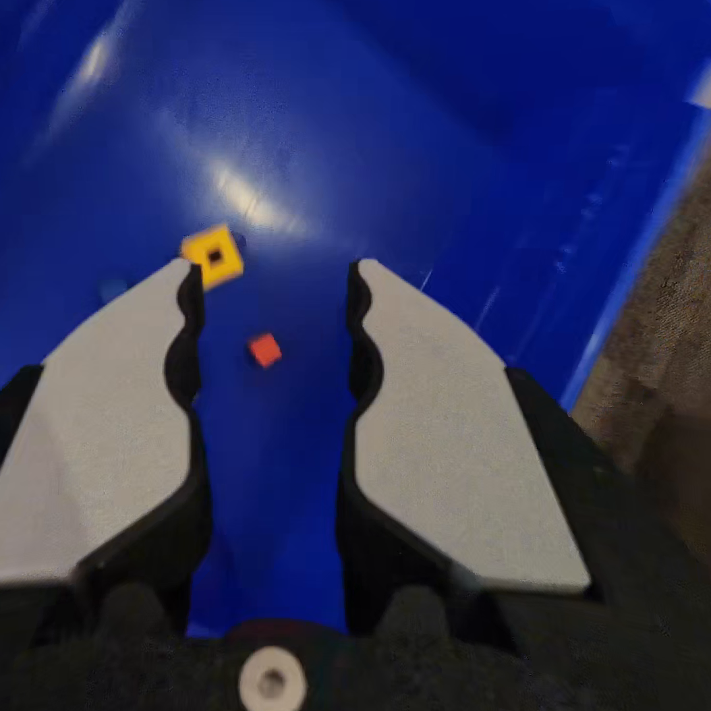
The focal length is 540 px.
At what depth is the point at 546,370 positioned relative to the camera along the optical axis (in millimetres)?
196

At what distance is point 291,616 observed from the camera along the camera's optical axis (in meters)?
0.230

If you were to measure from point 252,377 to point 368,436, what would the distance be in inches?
6.72

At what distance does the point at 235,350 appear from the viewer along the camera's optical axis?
0.241m

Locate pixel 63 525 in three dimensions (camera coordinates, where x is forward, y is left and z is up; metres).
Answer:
(0.064, 0.036, -0.021)

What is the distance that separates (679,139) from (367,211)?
12.1 centimetres

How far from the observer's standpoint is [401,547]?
0.071 m

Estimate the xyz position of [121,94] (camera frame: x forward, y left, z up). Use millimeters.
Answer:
(206, 98, 109)

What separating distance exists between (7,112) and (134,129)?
5.2 cm

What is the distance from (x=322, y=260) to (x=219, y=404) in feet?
0.268

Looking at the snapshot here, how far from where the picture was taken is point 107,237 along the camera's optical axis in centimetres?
21.2

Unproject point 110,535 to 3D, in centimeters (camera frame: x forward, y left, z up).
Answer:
(6.4, 3.0, -2.2)

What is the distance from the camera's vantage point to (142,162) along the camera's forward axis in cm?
21.4

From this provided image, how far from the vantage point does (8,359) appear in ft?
0.664

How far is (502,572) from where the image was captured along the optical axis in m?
0.068

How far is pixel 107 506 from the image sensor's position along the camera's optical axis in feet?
0.220
